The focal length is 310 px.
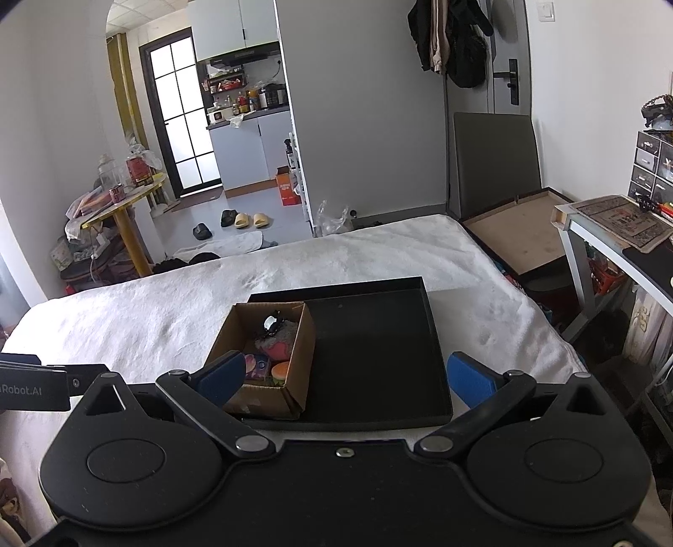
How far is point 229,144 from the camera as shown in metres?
2.53

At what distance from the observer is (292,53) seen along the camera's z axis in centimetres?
133.0

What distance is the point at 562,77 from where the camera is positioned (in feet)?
2.27

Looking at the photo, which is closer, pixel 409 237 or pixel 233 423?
pixel 233 423

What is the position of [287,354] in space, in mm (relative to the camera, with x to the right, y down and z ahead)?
(-104, 134, 532)

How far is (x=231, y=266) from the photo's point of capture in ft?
2.98

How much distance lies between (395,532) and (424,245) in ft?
2.77

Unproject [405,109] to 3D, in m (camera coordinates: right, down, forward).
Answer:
(0.338, -0.967, 1.591)

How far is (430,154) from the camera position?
5.807ft

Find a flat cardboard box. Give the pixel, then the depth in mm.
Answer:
[517,240], 799 mm

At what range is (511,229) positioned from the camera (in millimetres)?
841

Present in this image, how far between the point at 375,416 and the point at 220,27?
3.10 metres

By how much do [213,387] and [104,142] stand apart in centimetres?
196.8

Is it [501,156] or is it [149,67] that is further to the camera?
[149,67]

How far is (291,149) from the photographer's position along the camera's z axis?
6.187 ft

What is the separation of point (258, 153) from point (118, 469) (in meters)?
2.94

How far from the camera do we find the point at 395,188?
73.24 inches

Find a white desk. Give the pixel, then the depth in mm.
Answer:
[610,248], 362 mm

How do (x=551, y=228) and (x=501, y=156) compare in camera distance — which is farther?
(x=501, y=156)
